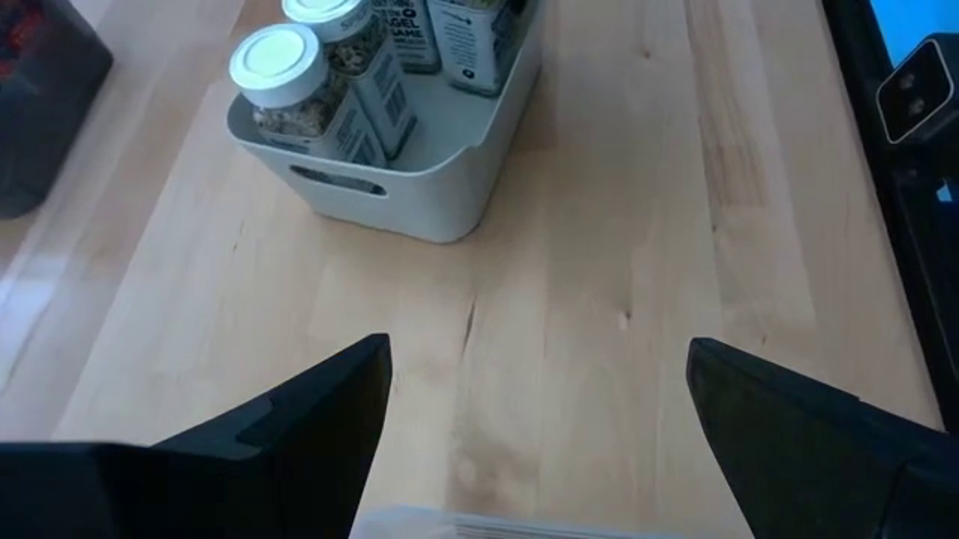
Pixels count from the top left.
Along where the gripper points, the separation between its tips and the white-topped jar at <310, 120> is 0.158 meters.
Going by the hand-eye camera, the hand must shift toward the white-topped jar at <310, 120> up.
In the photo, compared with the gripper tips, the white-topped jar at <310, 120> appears higher.
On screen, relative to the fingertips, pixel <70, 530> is lower.
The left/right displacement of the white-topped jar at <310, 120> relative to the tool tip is 0.098 meters to the left.
